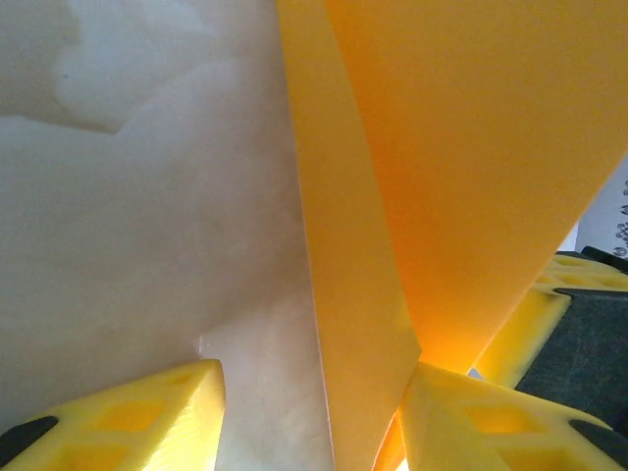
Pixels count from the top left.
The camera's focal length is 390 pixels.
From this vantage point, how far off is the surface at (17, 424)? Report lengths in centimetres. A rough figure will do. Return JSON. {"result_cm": 7}
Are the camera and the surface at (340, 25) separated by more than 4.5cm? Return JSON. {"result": true}
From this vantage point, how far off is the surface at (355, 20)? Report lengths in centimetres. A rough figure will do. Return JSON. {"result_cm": 9}
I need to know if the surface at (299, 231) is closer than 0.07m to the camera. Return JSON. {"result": false}
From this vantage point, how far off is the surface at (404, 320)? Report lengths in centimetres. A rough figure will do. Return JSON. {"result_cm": 10}
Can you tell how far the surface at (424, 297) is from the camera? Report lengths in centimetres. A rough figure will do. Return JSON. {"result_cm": 11}
